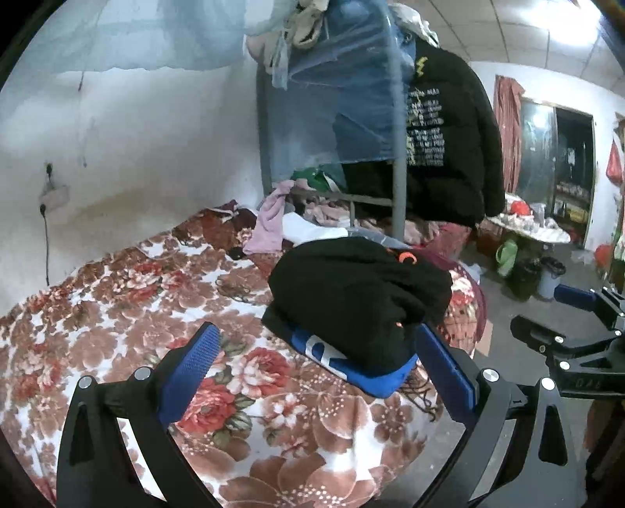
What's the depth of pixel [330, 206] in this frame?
103.9 cm or so.
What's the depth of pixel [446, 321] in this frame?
45.6 cm or so.
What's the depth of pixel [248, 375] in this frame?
42.0 cm or so.
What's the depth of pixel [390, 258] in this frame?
43.9 cm or so.
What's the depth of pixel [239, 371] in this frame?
42.7 cm or so.
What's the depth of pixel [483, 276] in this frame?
179.2 cm or so.
